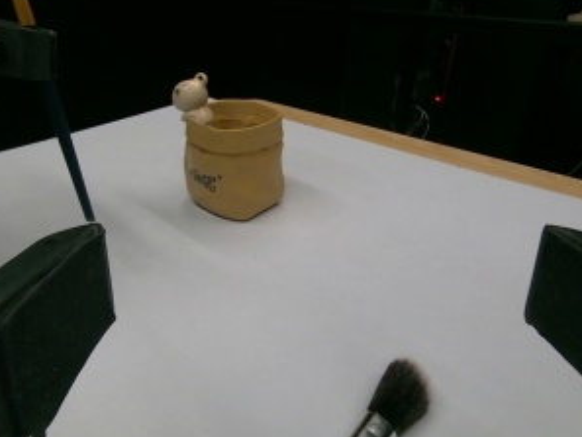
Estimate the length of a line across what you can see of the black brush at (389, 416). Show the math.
Physical size ≈ 1.8 cm
Edges: (370, 406), (409, 428)
Apparent size = √((409 - 370)² + (428 - 406)²) = 45 px
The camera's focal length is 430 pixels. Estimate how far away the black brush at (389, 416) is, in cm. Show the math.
Distance from the camera = focal length × physical size / apparent size = 430 × 1.8 / 45 = 17.2 cm
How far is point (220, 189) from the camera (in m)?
0.327
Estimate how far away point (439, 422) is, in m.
0.189
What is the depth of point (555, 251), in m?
0.080
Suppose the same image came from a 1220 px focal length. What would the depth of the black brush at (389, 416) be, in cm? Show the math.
Distance from the camera = focal length × physical size / apparent size = 1220 × 1.8 / 45 = 48.8 cm
